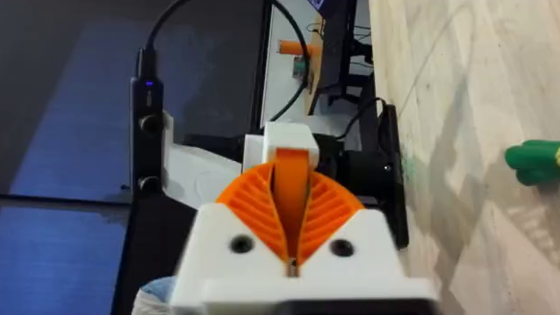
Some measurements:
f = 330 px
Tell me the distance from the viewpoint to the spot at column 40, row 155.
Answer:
208.0 centimetres or so.
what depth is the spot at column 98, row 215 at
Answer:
206.8 centimetres or so.
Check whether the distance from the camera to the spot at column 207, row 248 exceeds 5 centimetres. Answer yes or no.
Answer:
yes
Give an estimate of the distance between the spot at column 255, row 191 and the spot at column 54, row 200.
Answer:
Close to 238.6 centimetres.
